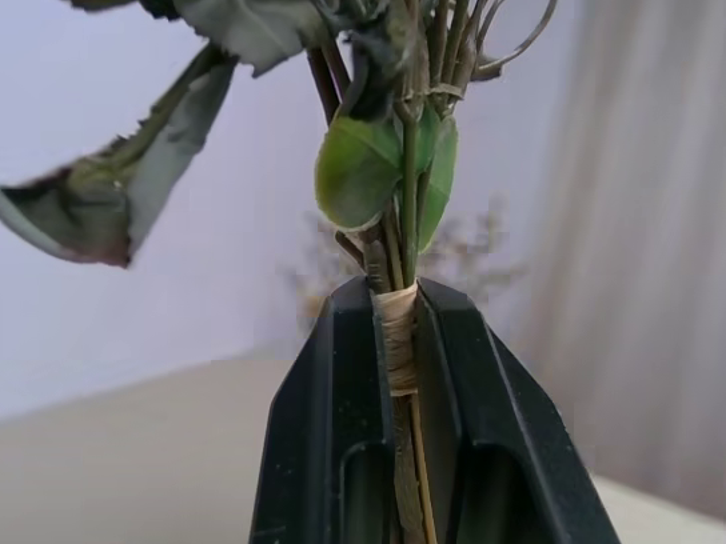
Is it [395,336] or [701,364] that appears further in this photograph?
[701,364]

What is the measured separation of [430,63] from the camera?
82 millimetres

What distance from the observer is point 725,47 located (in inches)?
40.40

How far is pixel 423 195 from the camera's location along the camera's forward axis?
85mm

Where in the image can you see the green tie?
(383, 171)

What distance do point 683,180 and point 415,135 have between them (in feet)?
3.910

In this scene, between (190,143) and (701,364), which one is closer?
(190,143)

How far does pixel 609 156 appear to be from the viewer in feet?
3.807

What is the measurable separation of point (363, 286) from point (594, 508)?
0.048 metres

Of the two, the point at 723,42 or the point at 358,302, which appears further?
the point at 723,42

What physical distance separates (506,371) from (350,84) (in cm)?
4.7

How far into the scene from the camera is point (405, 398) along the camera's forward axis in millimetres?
93

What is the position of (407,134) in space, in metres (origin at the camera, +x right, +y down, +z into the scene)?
(0.007, -0.022, 0.081)

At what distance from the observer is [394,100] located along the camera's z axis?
7.9 centimetres

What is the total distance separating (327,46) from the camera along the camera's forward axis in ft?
0.242

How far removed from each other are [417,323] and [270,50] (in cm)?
5.0

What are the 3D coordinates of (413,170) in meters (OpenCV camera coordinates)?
(0.008, -0.016, 0.083)

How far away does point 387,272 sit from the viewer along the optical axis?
90 millimetres
